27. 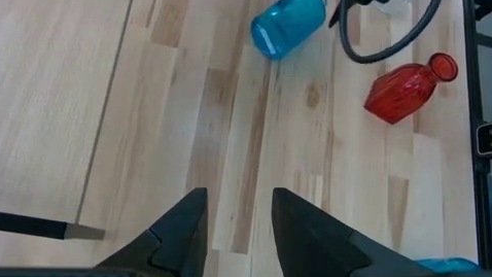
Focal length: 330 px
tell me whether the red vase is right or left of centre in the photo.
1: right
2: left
1: right
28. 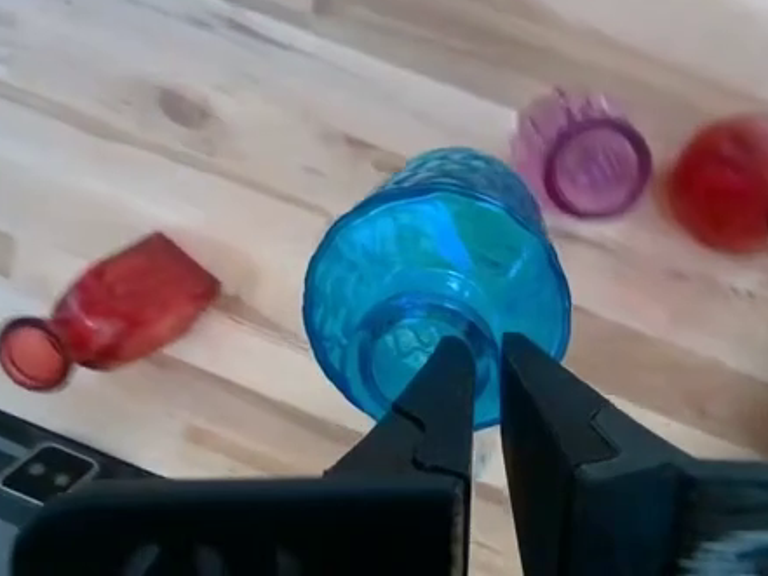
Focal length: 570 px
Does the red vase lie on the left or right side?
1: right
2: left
2: left
